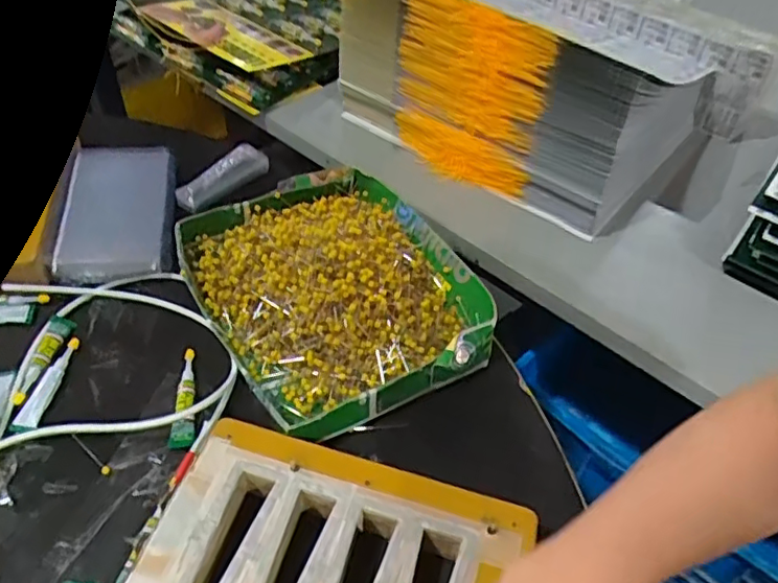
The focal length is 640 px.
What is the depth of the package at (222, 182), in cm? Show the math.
Edges: (177, 203), (263, 153)
Physical span: about 10.3 cm
Span in the image = sqrt((263 - 177)^2 + (203 - 153)^2) = 99 px
Distance from the camera = focal length * physical span / span in the image = 640 * 10.3 / 99 = 66.6 cm
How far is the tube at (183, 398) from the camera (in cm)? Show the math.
Edges: (193, 348), (176, 449)
Physical span: about 7.7 cm
Span in the image = sqrt((193 - 176)^2 + (449 - 348)^2) = 102 px
Distance from the camera = focal length * physical span / span in the image = 640 * 7.7 / 102 = 48.3 cm
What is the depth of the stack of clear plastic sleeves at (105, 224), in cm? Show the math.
Edges: (105, 148), (105, 283)
Physical span: about 12.8 cm
Span in the image = 283 - 148 = 135 px
Distance from the camera = focal length * physical span / span in the image = 640 * 12.8 / 135 = 60.7 cm
